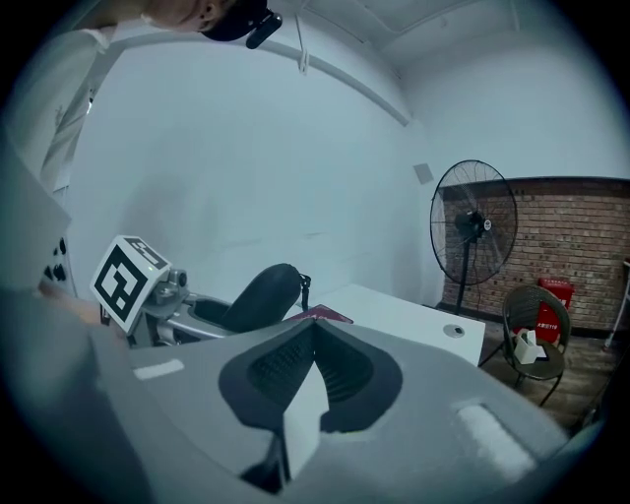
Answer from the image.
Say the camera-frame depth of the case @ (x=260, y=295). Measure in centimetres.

I'd say 15.5cm.

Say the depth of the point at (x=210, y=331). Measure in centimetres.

I'd say 11.1cm.

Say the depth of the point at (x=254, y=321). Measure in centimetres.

I'd say 14.8cm.

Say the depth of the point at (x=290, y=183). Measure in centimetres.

I'd say 55.7cm.

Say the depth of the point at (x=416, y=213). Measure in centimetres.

I'd say 118.3cm.

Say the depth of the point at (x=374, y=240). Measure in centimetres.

I'd say 84.7cm.

